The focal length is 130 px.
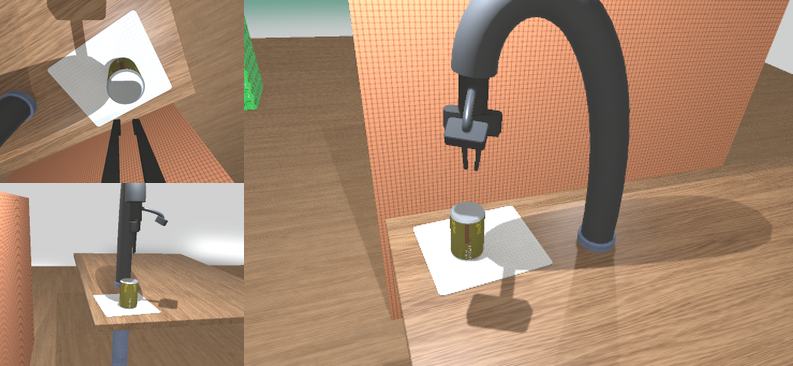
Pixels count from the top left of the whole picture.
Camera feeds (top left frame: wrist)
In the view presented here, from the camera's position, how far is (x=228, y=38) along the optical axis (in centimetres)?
110.2

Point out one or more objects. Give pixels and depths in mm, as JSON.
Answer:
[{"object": "can", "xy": [124, 82], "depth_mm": 246}]

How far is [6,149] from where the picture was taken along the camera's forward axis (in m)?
0.453

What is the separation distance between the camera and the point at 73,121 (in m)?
0.415

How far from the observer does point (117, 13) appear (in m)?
0.295

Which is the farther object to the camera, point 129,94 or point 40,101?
point 40,101

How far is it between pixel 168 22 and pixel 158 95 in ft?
0.617

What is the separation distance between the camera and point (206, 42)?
1.108m

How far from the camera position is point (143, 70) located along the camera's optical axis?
1.154ft

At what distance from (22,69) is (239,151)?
7.847 ft

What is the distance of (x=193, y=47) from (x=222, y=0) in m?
0.362

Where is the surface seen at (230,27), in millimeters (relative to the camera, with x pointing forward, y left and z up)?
(1065, -866, 514)

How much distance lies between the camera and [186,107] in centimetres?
138.0

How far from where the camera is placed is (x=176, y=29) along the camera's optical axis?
0.314 meters

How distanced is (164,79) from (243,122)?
1.740m

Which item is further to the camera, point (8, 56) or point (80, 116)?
point (80, 116)

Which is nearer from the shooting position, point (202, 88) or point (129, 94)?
point (129, 94)

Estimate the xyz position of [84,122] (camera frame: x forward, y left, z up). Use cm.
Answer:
(41.8, 11.8, -9.7)
